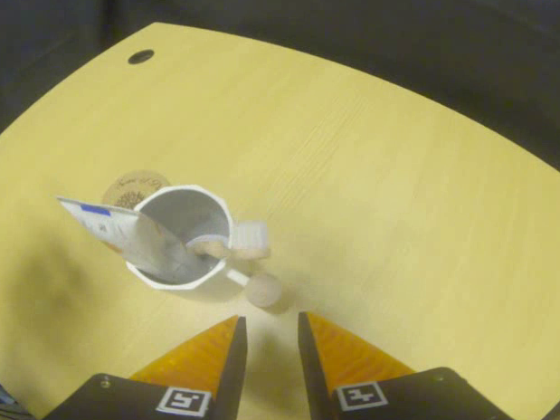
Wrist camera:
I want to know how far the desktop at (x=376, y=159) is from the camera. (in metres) 0.312 metres from the camera.
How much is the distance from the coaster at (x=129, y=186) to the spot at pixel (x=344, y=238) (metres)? That's roughly 0.230 metres.
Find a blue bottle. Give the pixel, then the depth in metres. I'd need a view that shows the blue bottle, and this one doesn't.
